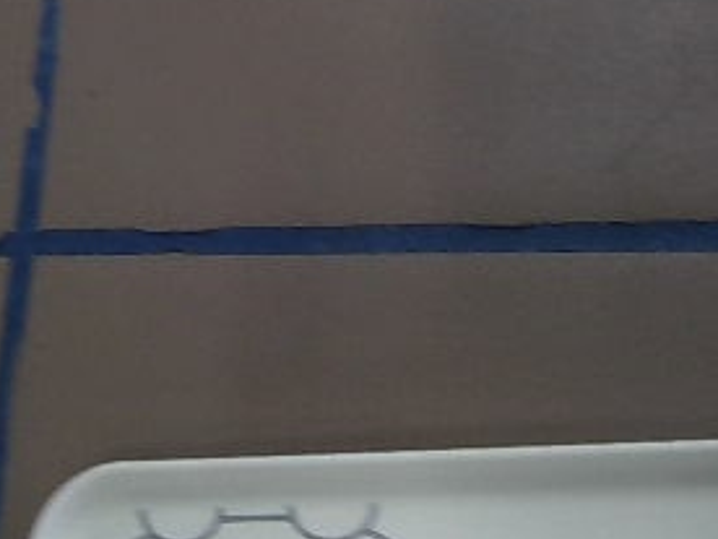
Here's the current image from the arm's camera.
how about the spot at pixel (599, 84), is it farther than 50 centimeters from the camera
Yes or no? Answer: No.
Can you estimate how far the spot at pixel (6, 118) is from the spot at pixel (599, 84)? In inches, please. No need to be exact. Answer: 9 inches.
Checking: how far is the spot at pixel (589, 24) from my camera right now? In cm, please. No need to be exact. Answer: 40 centimeters.
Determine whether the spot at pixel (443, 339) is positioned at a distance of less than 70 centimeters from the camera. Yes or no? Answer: Yes.
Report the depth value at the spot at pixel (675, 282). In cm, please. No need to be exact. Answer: 38 centimeters.
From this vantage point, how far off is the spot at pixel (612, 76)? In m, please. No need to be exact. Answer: 0.40 meters.
